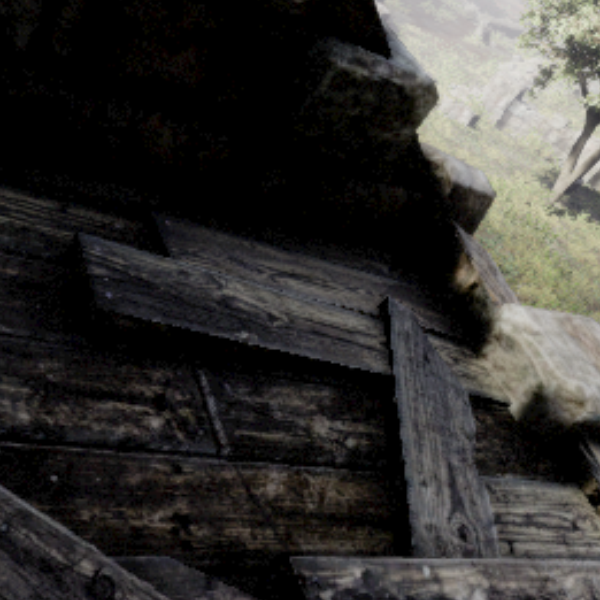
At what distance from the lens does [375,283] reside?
145 inches

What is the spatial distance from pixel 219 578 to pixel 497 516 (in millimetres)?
1333

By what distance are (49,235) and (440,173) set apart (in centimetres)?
232

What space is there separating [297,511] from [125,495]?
0.59 meters

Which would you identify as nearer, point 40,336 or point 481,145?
point 40,336

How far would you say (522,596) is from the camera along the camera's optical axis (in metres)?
2.42

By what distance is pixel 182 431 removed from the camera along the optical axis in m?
2.23

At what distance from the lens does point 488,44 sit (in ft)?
163

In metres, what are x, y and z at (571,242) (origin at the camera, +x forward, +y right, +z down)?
(24.66, 8.02, -1.51)

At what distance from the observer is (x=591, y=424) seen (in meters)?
3.48

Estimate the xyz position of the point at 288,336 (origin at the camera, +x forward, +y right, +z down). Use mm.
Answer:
(2777, -55, 149)

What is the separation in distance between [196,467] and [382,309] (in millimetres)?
1511

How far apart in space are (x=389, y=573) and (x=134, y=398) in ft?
3.03

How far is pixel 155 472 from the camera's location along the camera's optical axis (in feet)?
6.70

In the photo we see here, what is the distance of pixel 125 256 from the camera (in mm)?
2515

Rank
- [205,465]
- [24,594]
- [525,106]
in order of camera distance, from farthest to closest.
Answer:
1. [525,106]
2. [205,465]
3. [24,594]

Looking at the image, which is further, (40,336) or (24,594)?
(40,336)

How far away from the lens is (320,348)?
2.86 meters

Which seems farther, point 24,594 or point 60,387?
point 60,387

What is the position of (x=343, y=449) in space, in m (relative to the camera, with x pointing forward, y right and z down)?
(2.63, 0.15, 0.54)

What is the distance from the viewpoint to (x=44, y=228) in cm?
259

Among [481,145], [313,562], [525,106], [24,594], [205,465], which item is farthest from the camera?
[525,106]

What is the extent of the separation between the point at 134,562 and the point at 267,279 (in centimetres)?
159
